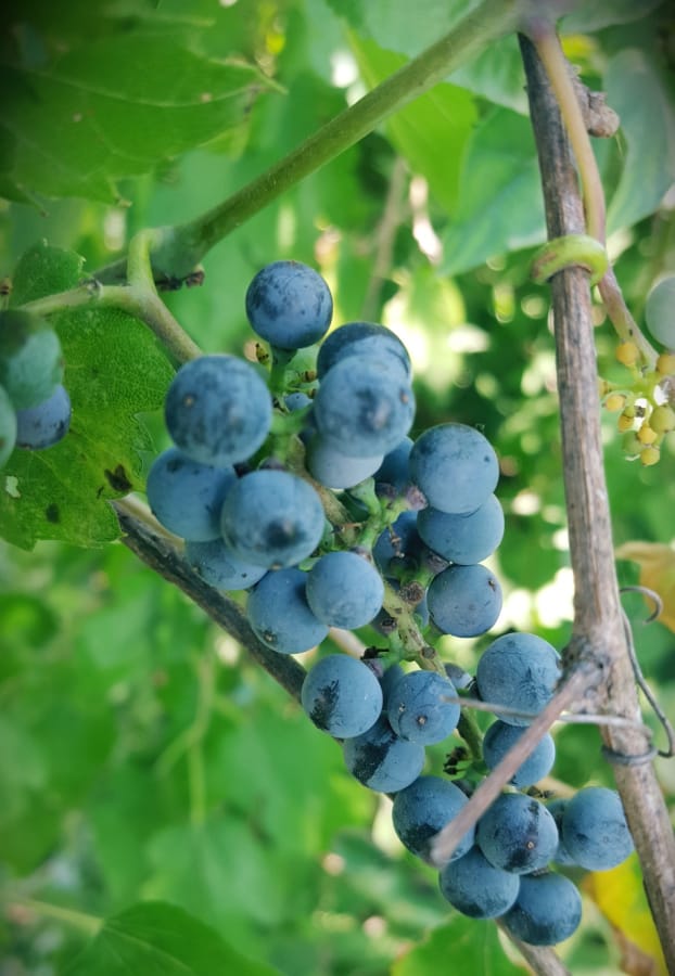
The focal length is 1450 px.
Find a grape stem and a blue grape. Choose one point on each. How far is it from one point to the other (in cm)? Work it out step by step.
Grape stem: at (127, 300), depth ≈ 20.9 cm
Blue grape: at (218, 410), depth ≈ 17.5 cm
Gap in the image plane ≈ 2.4 cm
Depth gap = 20.9 - 17.5 = 3.4 cm
Straight-line distance = √(gap in the image plane² + depth gap²) = √(2.4² + 3.4²) = 4.2 cm
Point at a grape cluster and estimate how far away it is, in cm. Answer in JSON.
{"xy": [385, 565], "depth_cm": 21.0}
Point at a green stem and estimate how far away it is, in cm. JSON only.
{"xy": [572, 125], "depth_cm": 22.0}
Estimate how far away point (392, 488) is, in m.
0.199
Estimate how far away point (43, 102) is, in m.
0.202
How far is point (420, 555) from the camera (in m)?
0.208
